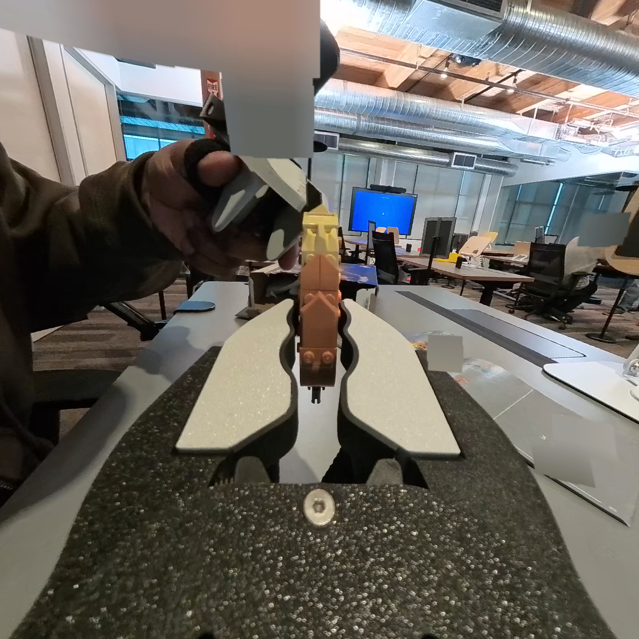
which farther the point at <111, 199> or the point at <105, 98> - The point at <105, 98>.
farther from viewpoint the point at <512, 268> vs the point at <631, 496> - The point at <512, 268>.
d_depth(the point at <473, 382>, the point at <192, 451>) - 0.244 m.
